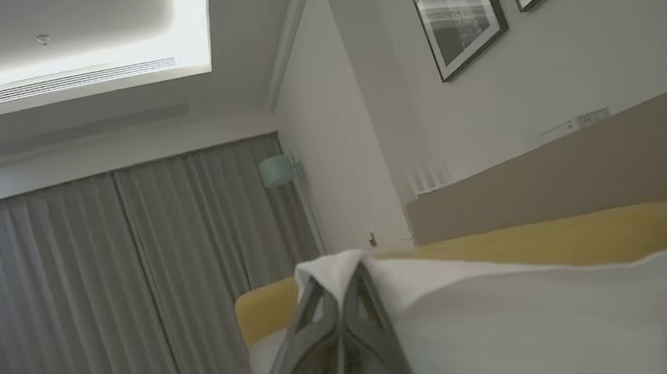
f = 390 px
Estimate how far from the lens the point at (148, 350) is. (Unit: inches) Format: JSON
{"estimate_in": 126.2}
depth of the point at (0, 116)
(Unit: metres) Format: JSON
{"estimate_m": 2.733}
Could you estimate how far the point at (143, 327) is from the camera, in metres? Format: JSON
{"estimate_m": 3.243}
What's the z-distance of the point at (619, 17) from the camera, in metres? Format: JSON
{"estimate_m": 1.148}
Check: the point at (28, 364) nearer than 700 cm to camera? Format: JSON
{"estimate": true}
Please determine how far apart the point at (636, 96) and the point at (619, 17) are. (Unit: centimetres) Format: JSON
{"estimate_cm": 23.5}
